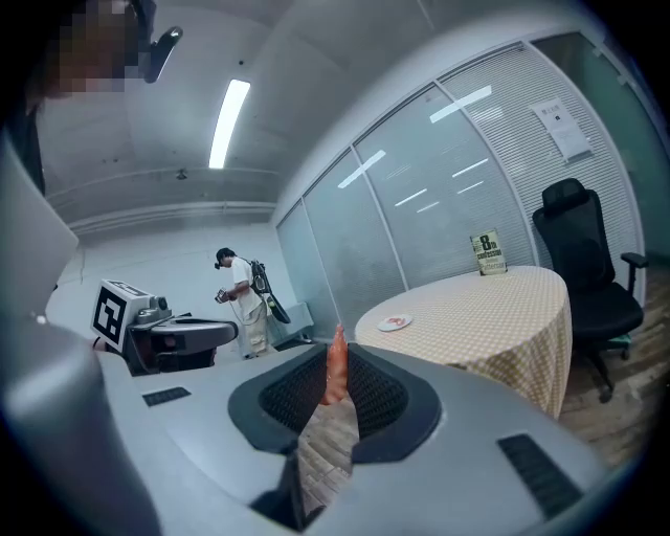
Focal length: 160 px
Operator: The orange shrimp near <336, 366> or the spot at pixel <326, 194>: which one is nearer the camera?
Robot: orange shrimp near <336, 366>
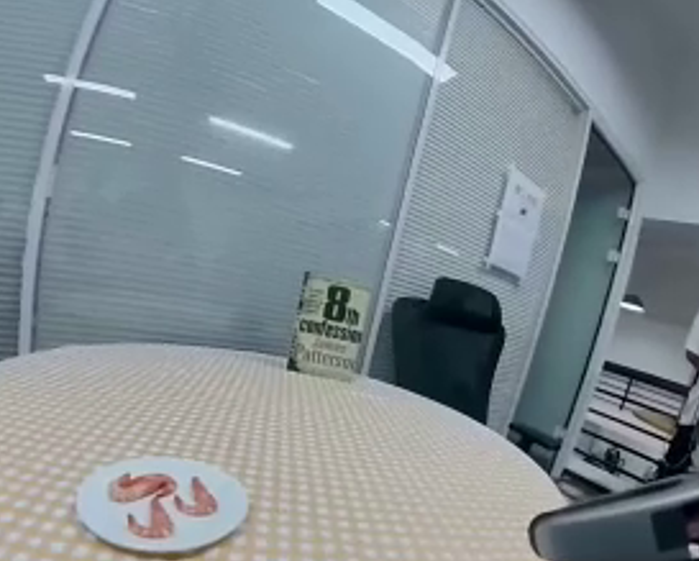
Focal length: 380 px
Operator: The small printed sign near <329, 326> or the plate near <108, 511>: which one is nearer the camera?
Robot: plate
